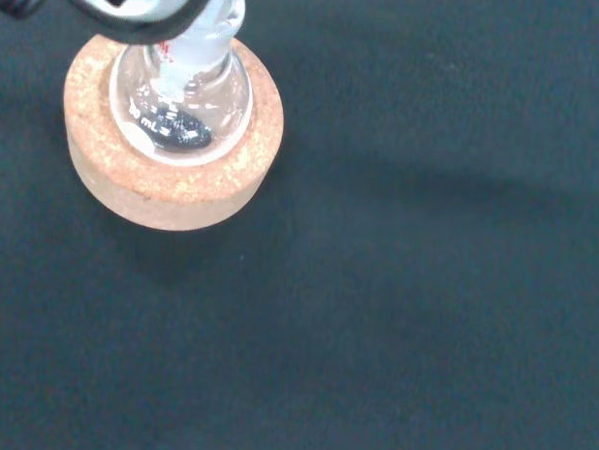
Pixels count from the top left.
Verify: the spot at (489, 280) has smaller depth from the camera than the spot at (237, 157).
No.

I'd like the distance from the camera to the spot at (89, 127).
20.5 cm.

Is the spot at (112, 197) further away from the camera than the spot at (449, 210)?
No.

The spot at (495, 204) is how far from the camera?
28.1 cm.

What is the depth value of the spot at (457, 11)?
32.0 cm.

